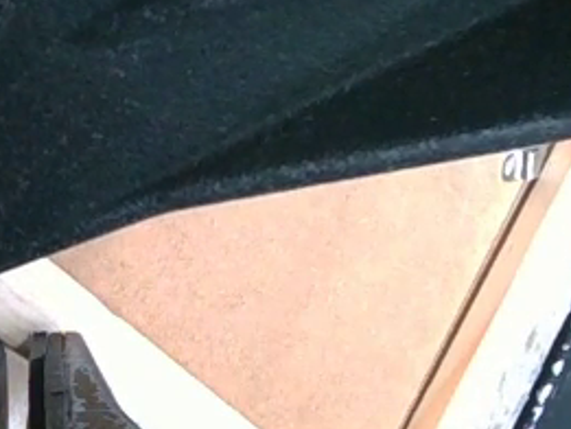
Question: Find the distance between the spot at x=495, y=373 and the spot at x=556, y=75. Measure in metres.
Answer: It's about 0.25 metres.

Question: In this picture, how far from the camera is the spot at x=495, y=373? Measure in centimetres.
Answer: Looks like 32 centimetres.

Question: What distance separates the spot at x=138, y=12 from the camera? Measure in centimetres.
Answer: 7 centimetres from the camera.

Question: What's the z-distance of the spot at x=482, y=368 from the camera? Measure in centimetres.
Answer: About 29 centimetres.

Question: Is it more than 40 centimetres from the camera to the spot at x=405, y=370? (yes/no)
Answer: no

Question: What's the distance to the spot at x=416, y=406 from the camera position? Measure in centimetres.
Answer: Close to 26 centimetres.

